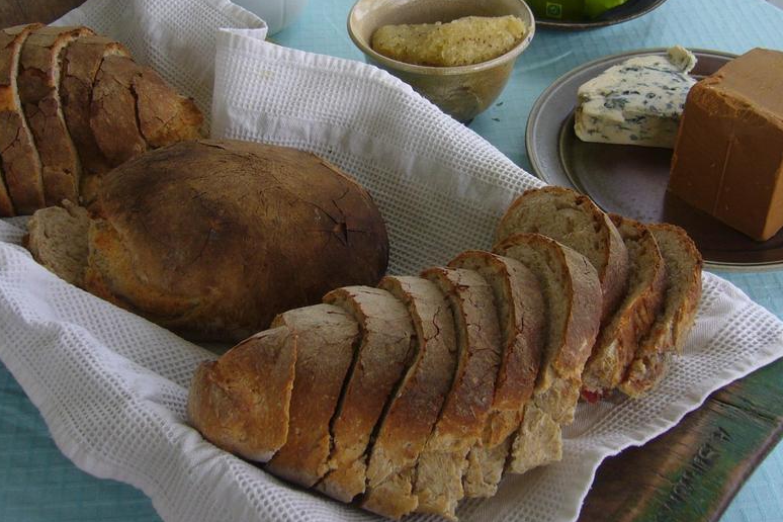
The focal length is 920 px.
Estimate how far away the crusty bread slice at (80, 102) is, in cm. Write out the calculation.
Edge pixels: (99, 35), (75, 200)
Real size ≈ 16.8 cm
Size in pixels = sqrt((99 - 75)^2 + (200 - 35)^2) = 167 px
Distance = focal length * real size / size in pixels = 920 * 16.8 / 167 = 92.6 cm
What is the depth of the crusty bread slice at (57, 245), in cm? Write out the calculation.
Edge pixels: (68, 201), (68, 283)
Real size ≈ 7.5 cm
Size in pixels = 283 - 201 = 82 px
Distance = focal length * real size / size in pixels = 920 * 7.5 / 82 = 84.1 cm
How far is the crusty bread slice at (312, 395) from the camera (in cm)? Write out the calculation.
Edge pixels: (324, 303), (283, 479)
Real size ≈ 12.3 cm
Size in pixels = sqrt((324 - 283)^2 + (479 - 303)^2) = 181 px
Distance = focal length * real size / size in pixels = 920 * 12.3 / 181 = 62.5 cm
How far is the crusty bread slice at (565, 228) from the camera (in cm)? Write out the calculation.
Edge pixels: (510, 205), (625, 289)
Real size ≈ 11.9 cm
Size in pixels = sqrt((625 - 510)^2 + (289 - 205)^2) = 142 px
Distance = focal length * real size / size in pixels = 920 * 11.9 / 142 = 77.1 cm
